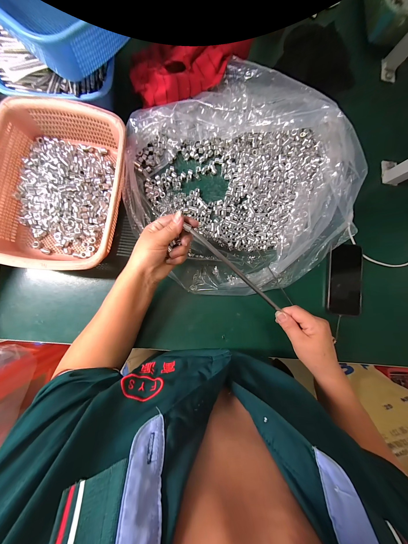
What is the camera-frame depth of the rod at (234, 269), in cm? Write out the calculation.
Opposite edges: (183, 224), (281, 310)
Actual size parallel to the image plane ≈ 21.7 cm
Apparent size = √((281 − 183)² + (310 − 224)²) = 130 px
Focal length ≈ 180 px
Depth = focal length × actual size / apparent size = 180 × 21.7 / 130 = 30.0 cm
